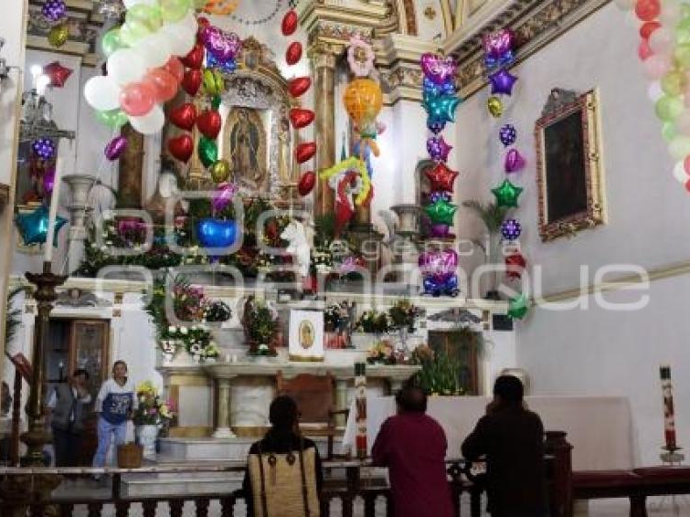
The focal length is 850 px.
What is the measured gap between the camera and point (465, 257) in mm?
17085

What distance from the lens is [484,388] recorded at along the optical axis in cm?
1482

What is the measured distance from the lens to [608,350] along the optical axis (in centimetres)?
1291

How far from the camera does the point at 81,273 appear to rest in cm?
1287

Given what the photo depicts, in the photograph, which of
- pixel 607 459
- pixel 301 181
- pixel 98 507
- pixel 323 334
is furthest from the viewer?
pixel 301 181

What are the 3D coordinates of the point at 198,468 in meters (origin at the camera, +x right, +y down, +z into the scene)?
(-0.84, 1.20, 4.85)

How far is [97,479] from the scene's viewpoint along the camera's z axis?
10.7m

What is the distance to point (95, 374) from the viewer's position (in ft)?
42.1

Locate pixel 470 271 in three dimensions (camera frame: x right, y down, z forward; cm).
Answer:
(252, 27, 1699)

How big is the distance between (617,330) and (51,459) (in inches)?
323

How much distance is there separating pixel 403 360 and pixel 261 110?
6983mm

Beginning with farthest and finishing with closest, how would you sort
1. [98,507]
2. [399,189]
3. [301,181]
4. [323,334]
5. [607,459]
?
[399,189]
[301,181]
[323,334]
[607,459]
[98,507]

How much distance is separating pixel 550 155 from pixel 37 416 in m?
11.5

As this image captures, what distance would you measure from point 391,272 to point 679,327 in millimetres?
5888

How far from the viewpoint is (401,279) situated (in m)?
15.9

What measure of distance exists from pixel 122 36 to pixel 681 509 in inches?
315

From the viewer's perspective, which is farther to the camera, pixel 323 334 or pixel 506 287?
pixel 506 287

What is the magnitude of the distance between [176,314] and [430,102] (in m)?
7.24

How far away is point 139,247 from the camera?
1361 cm

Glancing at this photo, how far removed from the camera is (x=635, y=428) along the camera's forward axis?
30.5 feet

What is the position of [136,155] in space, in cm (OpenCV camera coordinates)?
(-377, -186, 1534)

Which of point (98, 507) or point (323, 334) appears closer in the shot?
point (98, 507)

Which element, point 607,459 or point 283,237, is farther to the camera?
point 283,237
